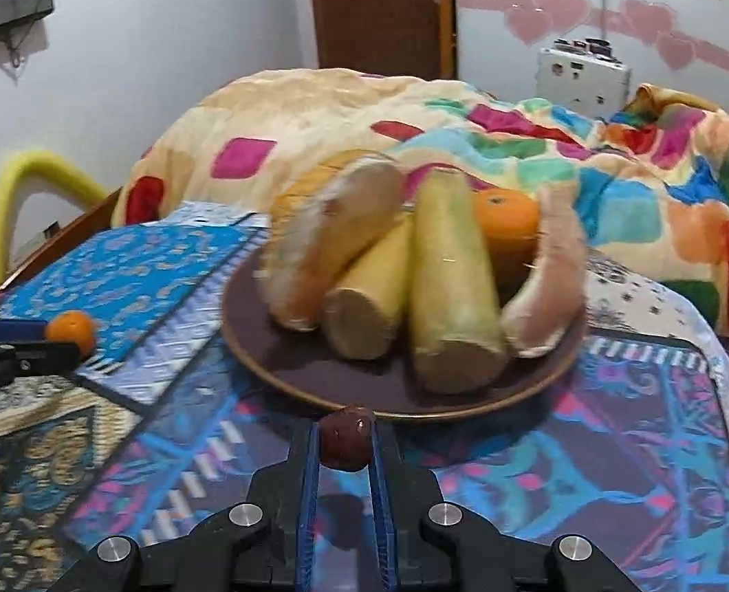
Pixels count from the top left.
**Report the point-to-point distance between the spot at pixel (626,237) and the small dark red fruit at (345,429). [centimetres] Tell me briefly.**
roughly 43.7 centimeters

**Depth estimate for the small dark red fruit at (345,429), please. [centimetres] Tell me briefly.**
About 11.5 centimeters.

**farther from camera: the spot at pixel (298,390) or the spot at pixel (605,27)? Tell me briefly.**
Probably the spot at pixel (605,27).

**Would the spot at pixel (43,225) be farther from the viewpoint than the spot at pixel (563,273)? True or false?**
True

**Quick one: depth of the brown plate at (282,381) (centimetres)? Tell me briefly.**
Looks like 16.1 centimeters.

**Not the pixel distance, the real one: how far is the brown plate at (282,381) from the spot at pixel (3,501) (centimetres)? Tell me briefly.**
Just about 15.2 centimeters.

